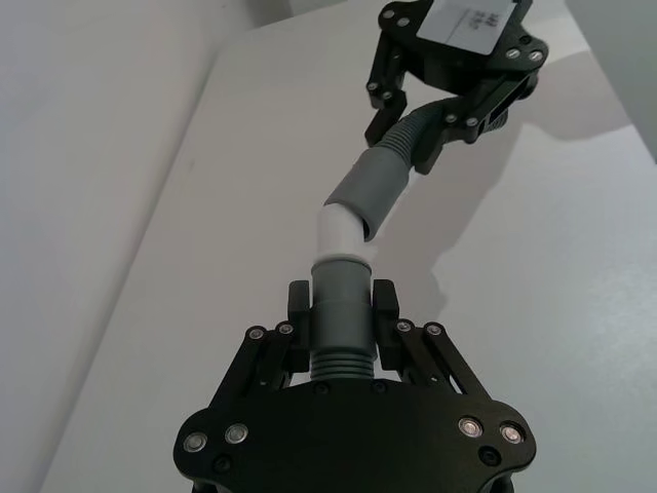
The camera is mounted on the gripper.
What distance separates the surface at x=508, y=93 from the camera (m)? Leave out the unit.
0.187
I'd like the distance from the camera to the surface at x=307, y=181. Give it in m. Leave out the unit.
0.433
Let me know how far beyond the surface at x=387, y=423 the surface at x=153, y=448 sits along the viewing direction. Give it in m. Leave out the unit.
0.164
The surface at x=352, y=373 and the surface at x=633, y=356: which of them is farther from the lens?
surface at x=633, y=356
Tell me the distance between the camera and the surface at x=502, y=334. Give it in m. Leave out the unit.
0.275
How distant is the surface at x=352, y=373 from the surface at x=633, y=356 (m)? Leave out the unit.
0.219
